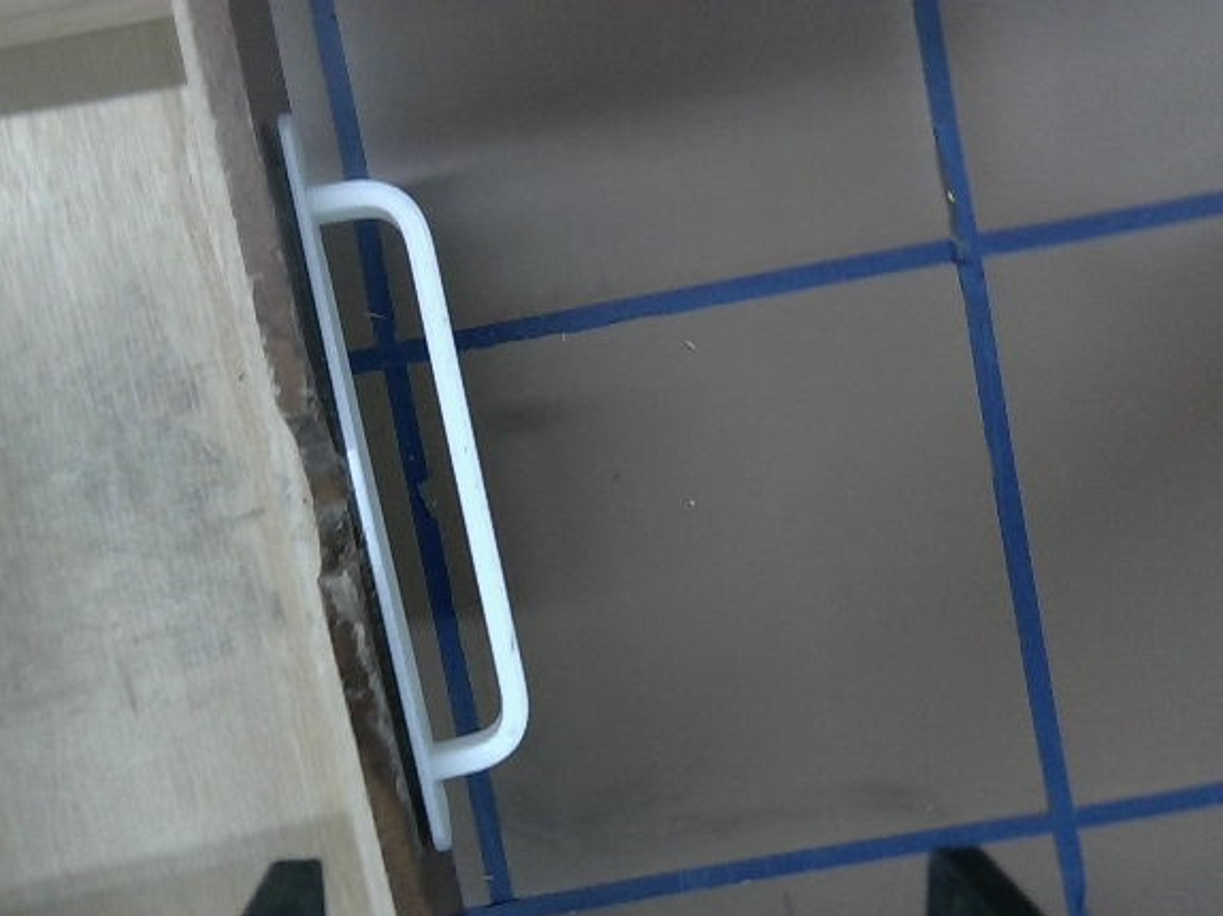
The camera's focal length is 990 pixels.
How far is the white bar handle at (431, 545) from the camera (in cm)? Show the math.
Physical span ≈ 16.4 cm
Edge pixels: (354, 181), (479, 769)
Apparent span = √((479 − 354)² + (769 − 181)²) = 601 px
Depth = focal length × physical span / apparent span = 990 × 16.4 / 601 = 27.0 cm
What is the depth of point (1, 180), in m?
0.298
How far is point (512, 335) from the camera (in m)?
0.412
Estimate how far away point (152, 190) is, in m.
0.300
